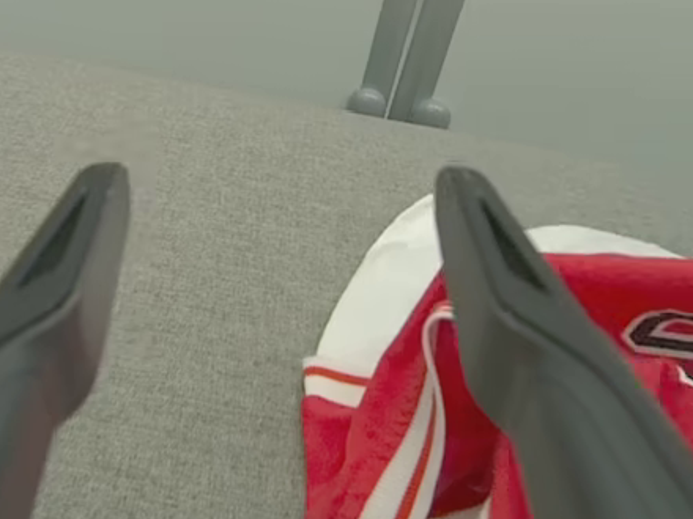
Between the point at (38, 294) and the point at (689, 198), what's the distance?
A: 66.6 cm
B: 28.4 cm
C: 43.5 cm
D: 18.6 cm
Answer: C
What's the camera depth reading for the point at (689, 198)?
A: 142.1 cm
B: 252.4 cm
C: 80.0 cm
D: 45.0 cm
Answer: D
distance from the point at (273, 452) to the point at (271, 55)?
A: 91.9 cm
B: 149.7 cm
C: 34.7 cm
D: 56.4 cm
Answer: D
